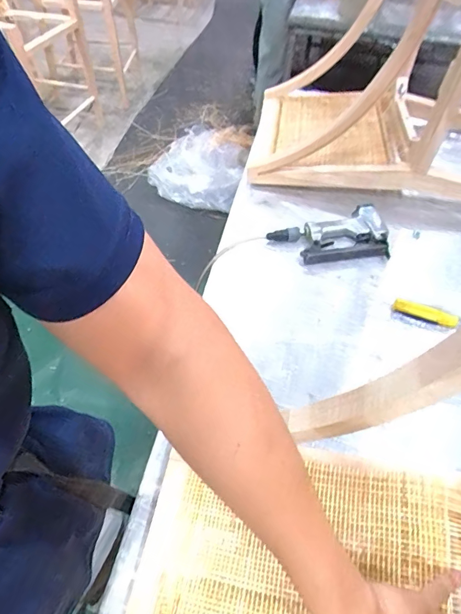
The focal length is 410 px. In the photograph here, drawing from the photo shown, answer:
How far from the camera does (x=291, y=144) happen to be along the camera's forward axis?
1.039 metres

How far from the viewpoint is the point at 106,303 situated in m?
0.222

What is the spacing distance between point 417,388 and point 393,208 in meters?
0.681

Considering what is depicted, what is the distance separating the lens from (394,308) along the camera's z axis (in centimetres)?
76.0

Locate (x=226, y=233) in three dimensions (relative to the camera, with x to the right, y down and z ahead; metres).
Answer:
(-0.009, -0.156, 0.867)

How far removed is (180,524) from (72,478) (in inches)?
7.49

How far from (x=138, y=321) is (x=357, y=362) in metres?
0.533

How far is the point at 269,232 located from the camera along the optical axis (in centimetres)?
87.5

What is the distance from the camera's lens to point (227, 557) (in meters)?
0.481

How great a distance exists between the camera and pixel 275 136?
43.31 inches

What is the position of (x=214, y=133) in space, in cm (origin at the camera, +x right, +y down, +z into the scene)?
(-9.2, -100.5, 238.5)

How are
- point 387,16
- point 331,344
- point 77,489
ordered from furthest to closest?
point 387,16, point 331,344, point 77,489

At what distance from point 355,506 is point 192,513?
0.197 meters

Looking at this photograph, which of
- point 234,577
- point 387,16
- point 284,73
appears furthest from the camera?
point 284,73

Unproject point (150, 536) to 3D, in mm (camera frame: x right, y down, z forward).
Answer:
(-99, 283, 508)

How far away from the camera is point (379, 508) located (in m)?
0.468

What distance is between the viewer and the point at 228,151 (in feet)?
7.139

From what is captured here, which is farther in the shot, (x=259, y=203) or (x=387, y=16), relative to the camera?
(x=387, y=16)

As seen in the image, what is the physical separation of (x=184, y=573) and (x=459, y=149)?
121.3 cm

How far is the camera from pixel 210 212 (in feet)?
6.745

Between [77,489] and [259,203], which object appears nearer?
[77,489]

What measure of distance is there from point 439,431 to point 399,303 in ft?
0.760
